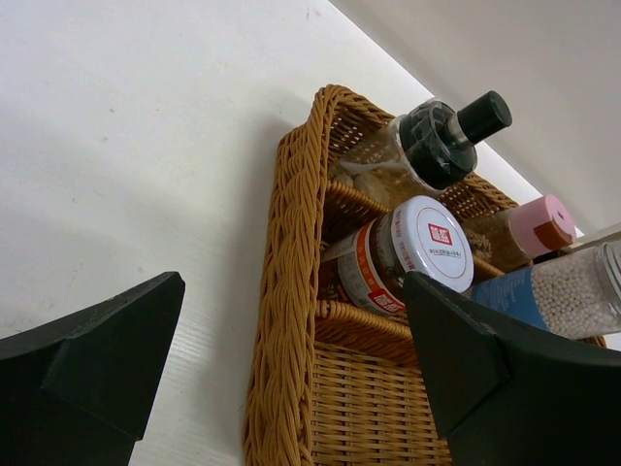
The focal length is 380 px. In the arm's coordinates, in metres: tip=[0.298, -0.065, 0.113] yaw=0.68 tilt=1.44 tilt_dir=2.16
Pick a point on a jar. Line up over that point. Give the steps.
Jar: at (419, 237)
Where the gripper would land: (195, 337)
Gap right in the picture ~ 0.079 m
Gap up in the picture ~ 0.044 m
Picture right, in the arm's axes = (cos(yaw), sin(yaw)) = (cos(0.68), sin(0.68)) = (0.778, 0.629)
Picture up, in the arm's axes = (-sin(yaw), cos(yaw)) = (-0.629, 0.778)
Move = gap right * picture right + gap up * picture up = 0.079 * (0.778, 0.629) + 0.044 * (-0.629, 0.778) = (0.034, 0.084) m
Goal = tip + move = (0.298, -0.065) + (0.034, 0.084) = (0.332, 0.019) m
Distance to move = sqrt(0.034**2 + 0.084**2) = 0.091 m
Already lined up (within 0.02 m)? 0.091 >= 0.02, so no
